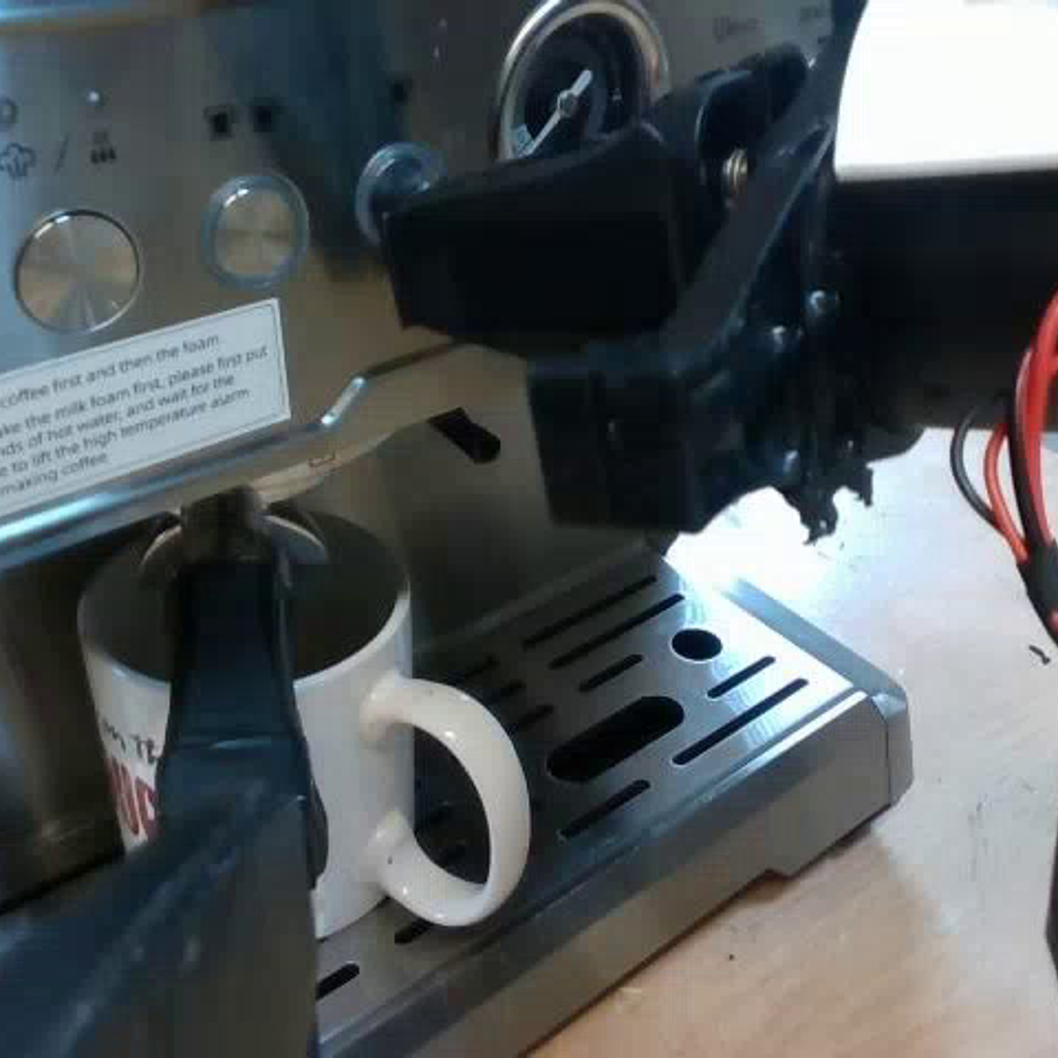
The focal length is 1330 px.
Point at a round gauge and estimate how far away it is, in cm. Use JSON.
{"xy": [587, 60], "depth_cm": 26.3}
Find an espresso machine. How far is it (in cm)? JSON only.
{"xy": [162, 320], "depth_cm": 22.1}
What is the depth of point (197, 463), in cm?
23.9
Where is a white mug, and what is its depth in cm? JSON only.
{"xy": [362, 704], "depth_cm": 33.2}
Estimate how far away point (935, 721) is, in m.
0.553
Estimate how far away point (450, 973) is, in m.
0.367
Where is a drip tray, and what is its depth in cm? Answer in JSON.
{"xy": [704, 739], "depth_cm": 44.8}
